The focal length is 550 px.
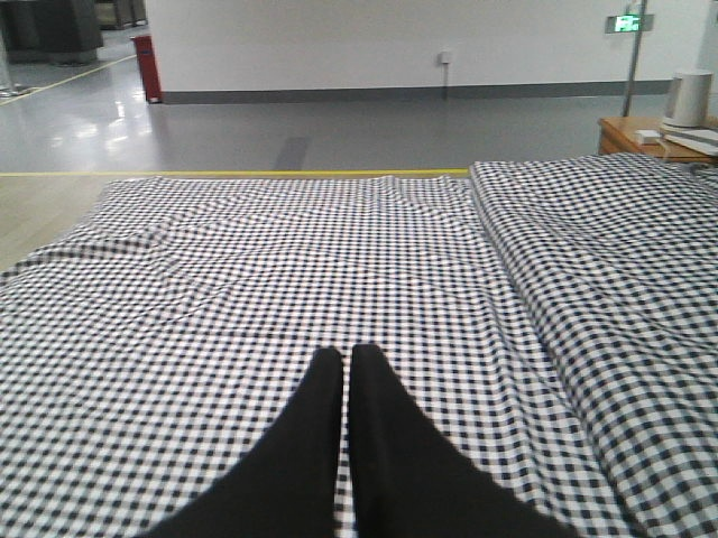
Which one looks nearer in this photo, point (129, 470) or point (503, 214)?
point (129, 470)

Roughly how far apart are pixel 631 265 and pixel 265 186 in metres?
0.94

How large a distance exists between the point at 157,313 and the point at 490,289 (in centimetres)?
59.2

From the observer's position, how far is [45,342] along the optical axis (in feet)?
2.97

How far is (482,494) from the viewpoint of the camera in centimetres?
7.5

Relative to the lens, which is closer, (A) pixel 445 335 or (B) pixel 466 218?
(A) pixel 445 335

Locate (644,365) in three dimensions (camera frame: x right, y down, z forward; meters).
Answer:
(0.361, 0.145, 0.678)

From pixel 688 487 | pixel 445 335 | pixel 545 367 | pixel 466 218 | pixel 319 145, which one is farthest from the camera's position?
pixel 319 145

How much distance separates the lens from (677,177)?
48.26 inches

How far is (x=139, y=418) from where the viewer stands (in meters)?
0.73

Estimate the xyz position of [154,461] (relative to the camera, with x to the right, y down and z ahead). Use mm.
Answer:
(-231, 259, 671)

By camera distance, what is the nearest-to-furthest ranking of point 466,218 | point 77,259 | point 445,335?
point 445,335
point 77,259
point 466,218

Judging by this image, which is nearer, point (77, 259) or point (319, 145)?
point (77, 259)

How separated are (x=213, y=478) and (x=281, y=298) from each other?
0.39 meters

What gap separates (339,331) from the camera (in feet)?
2.96

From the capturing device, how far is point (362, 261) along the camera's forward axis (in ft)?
3.65

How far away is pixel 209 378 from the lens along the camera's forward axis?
2.633 ft

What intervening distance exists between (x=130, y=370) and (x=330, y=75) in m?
4.12

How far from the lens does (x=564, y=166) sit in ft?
4.40

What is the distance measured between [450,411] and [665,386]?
0.25m

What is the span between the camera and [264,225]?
50.54 inches

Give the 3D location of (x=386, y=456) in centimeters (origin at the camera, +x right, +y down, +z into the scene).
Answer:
(0.6, 3.1, 8.1)

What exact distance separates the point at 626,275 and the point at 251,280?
0.65m
